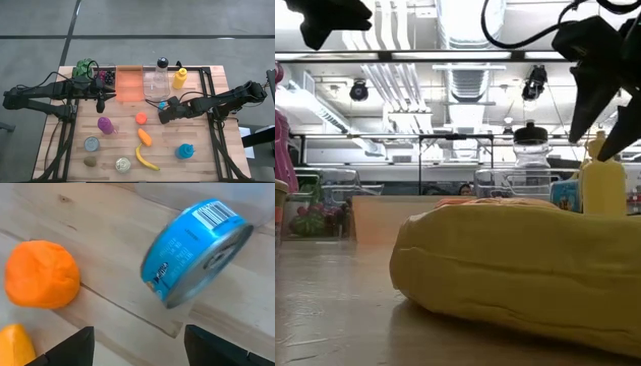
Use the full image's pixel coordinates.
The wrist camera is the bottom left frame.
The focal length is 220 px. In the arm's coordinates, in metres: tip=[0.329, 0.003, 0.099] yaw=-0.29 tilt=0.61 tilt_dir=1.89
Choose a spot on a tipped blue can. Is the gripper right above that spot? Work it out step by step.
Tipped blue can: pixel (196, 250)
Spot straight below the gripper: (175, 333)
Gap right in the picture ≈ 0.025 m
Gap up in the picture ≈ 0.051 m
Picture right, in the arm's axes = (cos(yaw), sin(yaw)) = (cos(-0.29), sin(-0.29)) = (0.958, -0.286)
Picture up, in the arm's axes = (-sin(yaw), cos(yaw)) = (0.286, 0.958)
Move = gap right × picture right + gap up × picture up = 0.025 × (0.958, -0.286) + 0.051 × (0.286, 0.958) = (0.039, 0.042) m
Target = tip + move = (0.329, 0.003) + (0.039, 0.042) = (0.368, 0.045) m
Length of the move = √(0.039² + 0.042²) = 0.057 m
Lined up (within 0.02 m)? 0.057 ≥ 0.02, so no
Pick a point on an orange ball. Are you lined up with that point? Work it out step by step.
Orange ball: pixel (41, 274)
Spot straight below the gripper: (175, 333)
Gap right in the picture ≈ -0.112 m
Gap up in the picture ≈ 0.053 m
Picture right, in the arm's axes = (cos(yaw), sin(yaw)) = (cos(-0.29), sin(-0.29)) = (0.958, -0.286)
Picture up, in the arm's axes = (-sin(yaw), cos(yaw)) = (0.286, 0.958)
Move = gap right × picture right + gap up × picture up = -0.112 × (0.958, -0.286) + 0.053 × (0.286, 0.958) = (-0.092, 0.083) m
Target = tip + move = (0.329, 0.003) + (-0.092, 0.083) = (0.237, 0.086) m
Length of the move = √((-0.092)² + 0.083²) = 0.124 m
Lined up (within 0.02 m)? 0.124 ≥ 0.02, so no
